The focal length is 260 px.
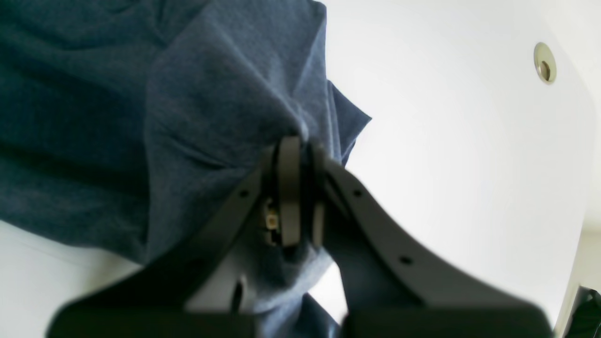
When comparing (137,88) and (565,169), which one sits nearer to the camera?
(137,88)

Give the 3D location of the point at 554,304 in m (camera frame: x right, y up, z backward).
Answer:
(0.420, -0.224, -0.418)

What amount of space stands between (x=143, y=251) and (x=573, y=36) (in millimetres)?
717

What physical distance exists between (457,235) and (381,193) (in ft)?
0.438

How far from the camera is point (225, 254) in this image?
62 millimetres

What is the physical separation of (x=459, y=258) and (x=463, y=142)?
14.9 centimetres

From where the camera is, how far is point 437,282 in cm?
5.3

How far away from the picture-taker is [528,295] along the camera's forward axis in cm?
38.8

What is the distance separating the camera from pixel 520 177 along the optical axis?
38.3 centimetres

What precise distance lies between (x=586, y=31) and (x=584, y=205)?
0.313 m

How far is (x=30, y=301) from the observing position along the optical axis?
0.167m

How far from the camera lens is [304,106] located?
0.483 ft

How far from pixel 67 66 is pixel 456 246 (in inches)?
16.09

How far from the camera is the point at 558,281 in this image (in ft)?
1.386

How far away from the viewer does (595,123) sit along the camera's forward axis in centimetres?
48.8

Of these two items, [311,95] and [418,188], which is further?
[418,188]

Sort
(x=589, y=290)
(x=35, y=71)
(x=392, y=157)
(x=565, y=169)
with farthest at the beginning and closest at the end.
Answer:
1. (x=589, y=290)
2. (x=565, y=169)
3. (x=392, y=157)
4. (x=35, y=71)

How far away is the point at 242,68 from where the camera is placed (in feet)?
0.444

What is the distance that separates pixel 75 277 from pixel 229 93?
0.171 metres

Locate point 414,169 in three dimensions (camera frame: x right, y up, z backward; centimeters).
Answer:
(13.3, 0.0, -30.0)

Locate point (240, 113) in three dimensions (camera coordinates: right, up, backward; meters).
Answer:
(-0.032, 0.029, -0.135)

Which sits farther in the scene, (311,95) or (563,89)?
(563,89)

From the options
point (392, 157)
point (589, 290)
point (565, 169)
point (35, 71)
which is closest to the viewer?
point (35, 71)
